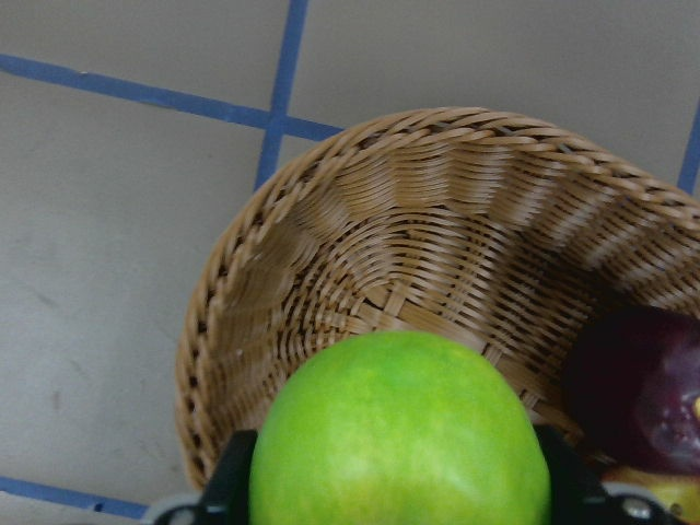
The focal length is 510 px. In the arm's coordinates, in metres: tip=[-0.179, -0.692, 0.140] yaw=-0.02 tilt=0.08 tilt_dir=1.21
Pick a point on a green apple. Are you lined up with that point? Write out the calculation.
Green apple: at (397, 427)
Spot straight below the gripper: (389, 445)
Offset right in the image ≈ -0.001 m
Offset up in the image ≈ 0.018 m
Image right, in the arm's axes = (cos(yaw), sin(yaw)) = (cos(-0.02), sin(-0.02)) = (1.000, -0.020)
Image up, in the arm's axes = (-sin(yaw), cos(yaw)) = (0.020, 1.000)
Move = offset right * image right + offset up * image up = -0.001 * (1.000, -0.020) + 0.018 * (0.020, 1.000) = (-0.001, 0.018) m
Target = tip + move = (-0.179, -0.692) + (-0.001, 0.018) = (-0.180, -0.674) m
Distance to move = sqrt((-0.001)^2 + 0.018^2) = 0.018 m
Lined up (within 0.02 m)? 0.018 < 0.02, so yes
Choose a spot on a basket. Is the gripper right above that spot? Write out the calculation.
Basket: at (477, 226)
Spot straight below the gripper: (389, 445)
Offset right in the image ≈ 0.061 m
Offset up in the image ≈ 0.072 m
Image right, in the arm's axes = (cos(yaw), sin(yaw)) = (cos(-0.02), sin(-0.02)) = (1.000, -0.020)
Image up, in the arm's axes = (-sin(yaw), cos(yaw)) = (0.020, 1.000)
Move = offset right * image right + offset up * image up = 0.061 * (1.000, -0.020) + 0.072 * (0.020, 1.000) = (0.062, 0.071) m
Target = tip + move = (-0.179, -0.692) + (0.062, 0.071) = (-0.117, -0.621) m
Distance to move = sqrt(0.062^2 + 0.071^2) = 0.094 m
Lined up (within 0.02 m)? 0.094 >= 0.02, so no
